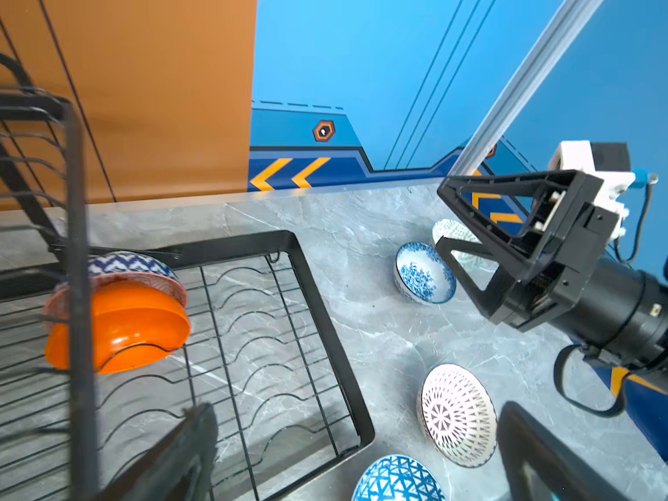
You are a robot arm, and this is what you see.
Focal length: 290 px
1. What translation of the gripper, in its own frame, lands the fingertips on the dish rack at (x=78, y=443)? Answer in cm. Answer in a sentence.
The move is 10.4 cm left, 2.0 cm down and 0.7 cm forward.
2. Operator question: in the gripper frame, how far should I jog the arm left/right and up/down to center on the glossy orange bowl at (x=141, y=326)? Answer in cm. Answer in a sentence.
To line the gripper up with the glossy orange bowl at (x=141, y=326) in its own frame, it should move 23.3 cm left and 11.9 cm down.
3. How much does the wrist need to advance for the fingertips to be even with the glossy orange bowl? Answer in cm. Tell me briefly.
Around 19.0 cm to go.
